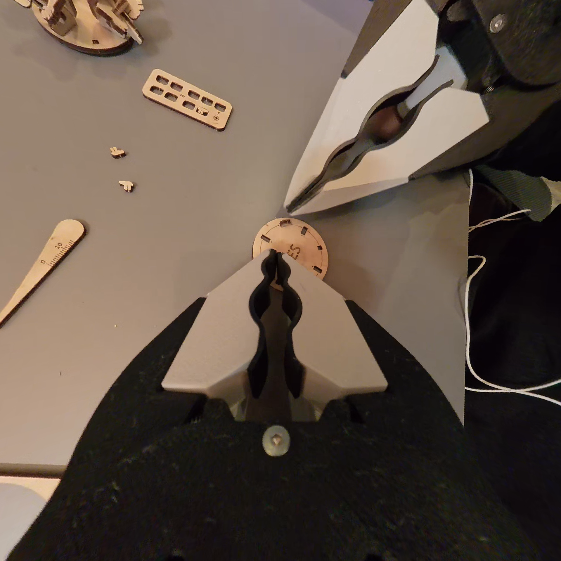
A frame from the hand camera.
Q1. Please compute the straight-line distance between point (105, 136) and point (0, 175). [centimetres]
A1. 5.4 centimetres

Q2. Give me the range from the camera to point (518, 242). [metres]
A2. 0.215 metres

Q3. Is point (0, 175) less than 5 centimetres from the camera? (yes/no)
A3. no

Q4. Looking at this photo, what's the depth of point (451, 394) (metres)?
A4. 0.172 metres

